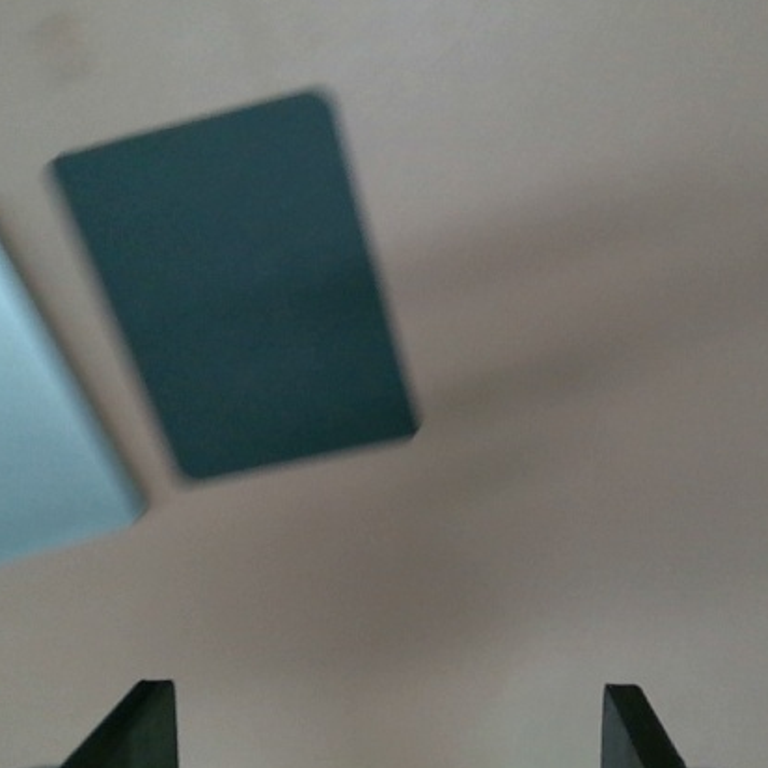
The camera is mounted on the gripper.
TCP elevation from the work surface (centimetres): 29.4
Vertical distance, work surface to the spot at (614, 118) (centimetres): 0.0
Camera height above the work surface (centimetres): 42.0
